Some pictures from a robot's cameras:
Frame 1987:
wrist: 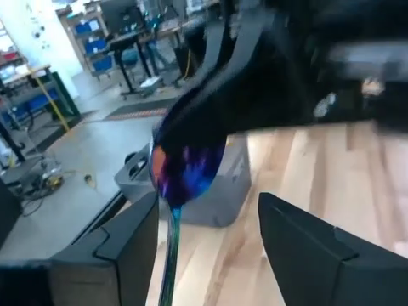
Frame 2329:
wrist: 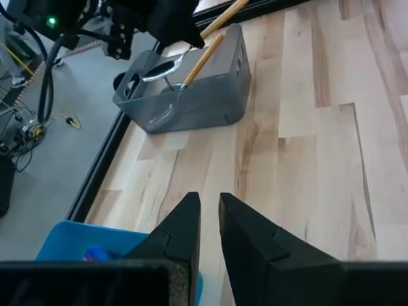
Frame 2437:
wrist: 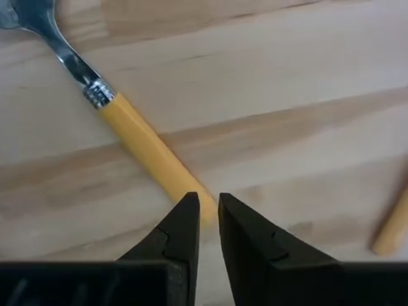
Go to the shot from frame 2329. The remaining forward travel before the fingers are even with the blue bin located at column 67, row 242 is 0.18 m.
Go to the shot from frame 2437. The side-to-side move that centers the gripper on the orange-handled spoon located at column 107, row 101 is 0.04 m left.
